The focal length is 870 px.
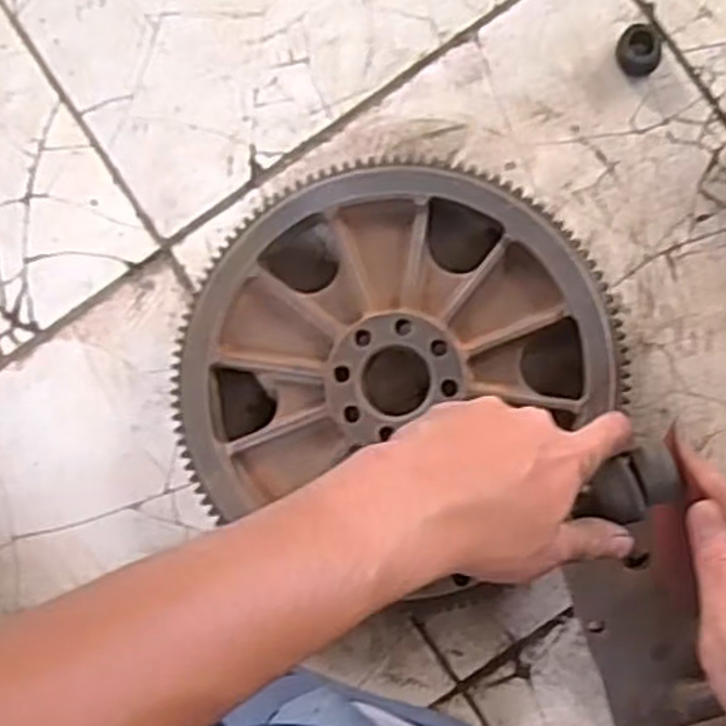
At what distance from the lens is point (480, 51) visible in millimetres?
678

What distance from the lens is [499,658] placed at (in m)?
0.613

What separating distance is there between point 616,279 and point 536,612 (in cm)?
25.4

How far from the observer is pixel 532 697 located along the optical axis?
0.606 meters

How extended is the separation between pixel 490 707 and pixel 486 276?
1.033ft

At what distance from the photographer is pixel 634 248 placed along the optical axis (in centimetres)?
63.7

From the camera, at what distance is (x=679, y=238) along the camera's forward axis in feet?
2.077

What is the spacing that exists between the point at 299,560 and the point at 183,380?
40.1 cm

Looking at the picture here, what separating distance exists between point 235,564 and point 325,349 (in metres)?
0.380

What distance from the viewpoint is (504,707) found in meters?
0.610

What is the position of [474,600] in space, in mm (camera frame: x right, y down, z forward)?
(84, 175, 614)

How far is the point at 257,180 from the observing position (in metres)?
0.697

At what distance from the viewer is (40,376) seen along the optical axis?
0.714 meters

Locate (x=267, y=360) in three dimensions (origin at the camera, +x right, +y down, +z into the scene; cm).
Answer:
(-6.3, 0.1, 64.0)

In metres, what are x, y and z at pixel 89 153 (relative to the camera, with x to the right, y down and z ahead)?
(-0.206, -0.158, 0.729)

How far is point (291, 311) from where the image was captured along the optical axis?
635mm

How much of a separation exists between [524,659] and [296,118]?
44.6cm

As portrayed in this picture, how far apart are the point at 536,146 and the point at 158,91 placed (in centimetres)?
29.7
